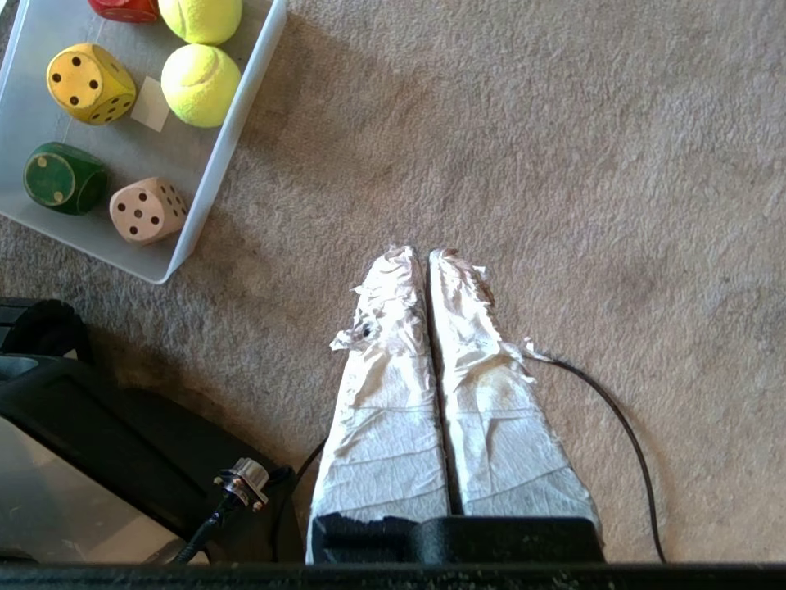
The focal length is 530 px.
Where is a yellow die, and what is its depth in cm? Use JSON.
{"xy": [89, 79], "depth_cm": 44.0}
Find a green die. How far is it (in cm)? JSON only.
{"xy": [64, 177], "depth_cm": 46.0}
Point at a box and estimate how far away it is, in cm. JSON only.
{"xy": [183, 154], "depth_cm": 50.4}
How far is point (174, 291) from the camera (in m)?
0.538
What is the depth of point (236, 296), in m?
0.537
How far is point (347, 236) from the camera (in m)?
0.521
